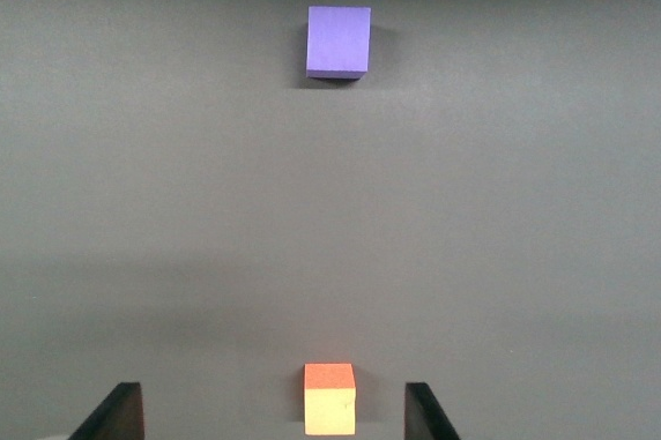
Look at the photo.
With the gripper opened to 13 cm, will the orange block at (328, 382) fit between the fingers?
yes
What is the distance between the camera and the orange block at (328, 382), in centimetres? Leave out the unit.
54.4
Let me know the depth of the purple block at (339, 36). (in centimetres) Leave out the unit.
44.5
